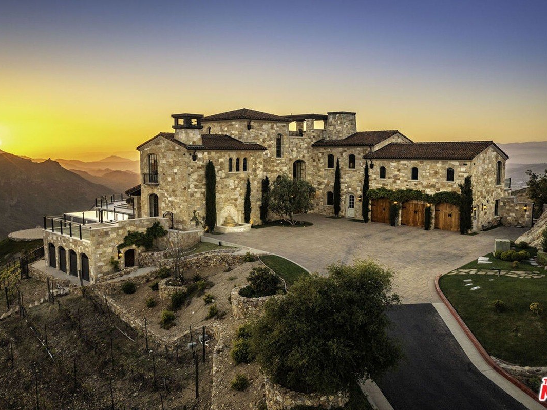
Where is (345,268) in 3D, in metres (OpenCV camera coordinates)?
(2.84, 2.52, 17.51)

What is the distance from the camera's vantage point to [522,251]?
28.4 meters

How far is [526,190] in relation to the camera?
2225 inches

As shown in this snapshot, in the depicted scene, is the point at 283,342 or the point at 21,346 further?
the point at 21,346

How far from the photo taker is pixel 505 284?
24.0 m

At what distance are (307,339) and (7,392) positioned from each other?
1965 cm

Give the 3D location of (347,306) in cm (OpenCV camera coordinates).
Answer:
(264, 361, 1582)

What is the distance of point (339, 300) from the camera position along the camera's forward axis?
626 inches

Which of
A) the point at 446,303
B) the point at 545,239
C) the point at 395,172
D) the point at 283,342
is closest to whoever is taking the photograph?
the point at 283,342

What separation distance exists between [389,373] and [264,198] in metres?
27.4

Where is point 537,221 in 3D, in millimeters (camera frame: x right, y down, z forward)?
(20971, 1344, 35070)

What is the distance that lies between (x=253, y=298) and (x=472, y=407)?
12057 mm

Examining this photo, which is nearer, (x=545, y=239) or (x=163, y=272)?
(x=545, y=239)

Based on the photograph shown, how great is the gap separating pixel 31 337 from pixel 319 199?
30.9m

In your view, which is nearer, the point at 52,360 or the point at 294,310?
the point at 294,310

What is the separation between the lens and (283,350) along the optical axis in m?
15.4

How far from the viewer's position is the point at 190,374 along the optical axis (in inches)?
876

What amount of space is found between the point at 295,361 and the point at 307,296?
90.6 inches

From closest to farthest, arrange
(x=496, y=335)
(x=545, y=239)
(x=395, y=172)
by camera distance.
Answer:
(x=496, y=335) → (x=545, y=239) → (x=395, y=172)

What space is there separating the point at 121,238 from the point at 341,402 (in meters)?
25.3

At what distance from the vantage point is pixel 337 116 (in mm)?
49627

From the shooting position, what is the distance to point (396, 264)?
97.9 ft

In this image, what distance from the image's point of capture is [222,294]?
92.8ft
